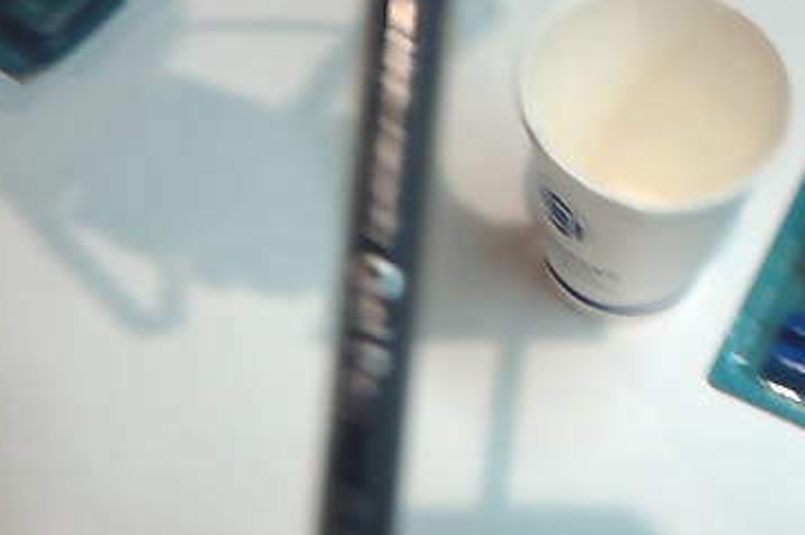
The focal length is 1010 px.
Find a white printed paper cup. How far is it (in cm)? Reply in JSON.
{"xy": [654, 90], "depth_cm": 30.3}
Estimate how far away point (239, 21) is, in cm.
37.5
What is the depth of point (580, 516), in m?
0.301
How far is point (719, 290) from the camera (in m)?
0.335
